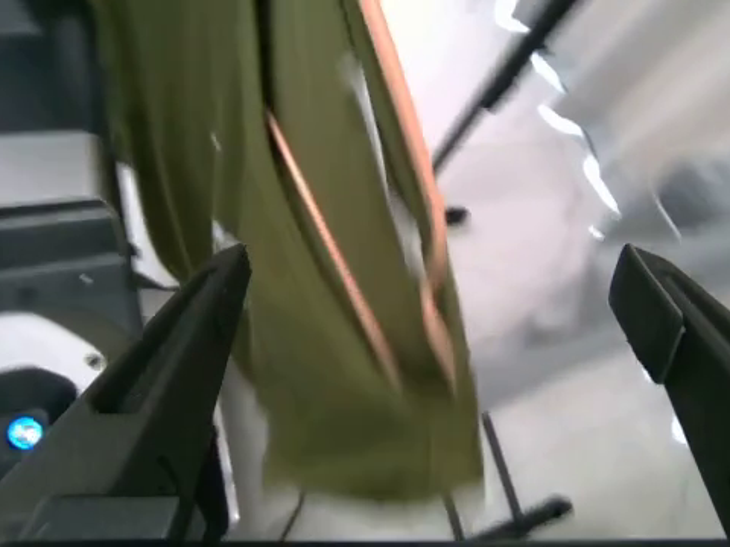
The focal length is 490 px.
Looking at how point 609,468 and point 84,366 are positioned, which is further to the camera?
point 609,468

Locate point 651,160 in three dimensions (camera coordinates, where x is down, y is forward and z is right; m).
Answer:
(-0.309, 1.275, 0.781)

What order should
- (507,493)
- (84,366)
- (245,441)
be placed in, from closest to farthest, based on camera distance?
(84,366), (245,441), (507,493)

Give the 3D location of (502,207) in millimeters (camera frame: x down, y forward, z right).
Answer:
(-184, 1334, 383)

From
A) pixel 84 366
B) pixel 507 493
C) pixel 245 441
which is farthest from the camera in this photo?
pixel 507 493

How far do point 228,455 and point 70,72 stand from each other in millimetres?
532

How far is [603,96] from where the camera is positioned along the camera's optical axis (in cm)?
139.1

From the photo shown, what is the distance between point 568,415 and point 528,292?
12.53 inches

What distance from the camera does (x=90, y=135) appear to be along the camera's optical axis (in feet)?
1.110

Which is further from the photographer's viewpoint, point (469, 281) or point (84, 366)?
point (469, 281)

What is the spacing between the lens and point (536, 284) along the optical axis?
127.0 cm

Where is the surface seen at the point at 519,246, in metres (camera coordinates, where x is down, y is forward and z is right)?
(-0.073, 1.299, 0.419)

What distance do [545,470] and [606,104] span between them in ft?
3.443

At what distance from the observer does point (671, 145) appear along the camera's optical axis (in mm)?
1214

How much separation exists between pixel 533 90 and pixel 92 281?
151.2 centimetres

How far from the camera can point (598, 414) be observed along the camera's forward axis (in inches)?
46.27

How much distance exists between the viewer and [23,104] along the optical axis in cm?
33.6

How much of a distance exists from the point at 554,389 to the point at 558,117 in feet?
2.838

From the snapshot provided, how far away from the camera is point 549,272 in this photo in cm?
129.4

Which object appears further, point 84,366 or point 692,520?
point 692,520

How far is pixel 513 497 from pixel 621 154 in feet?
3.259

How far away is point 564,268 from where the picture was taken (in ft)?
4.303

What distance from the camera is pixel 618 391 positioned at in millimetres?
1213
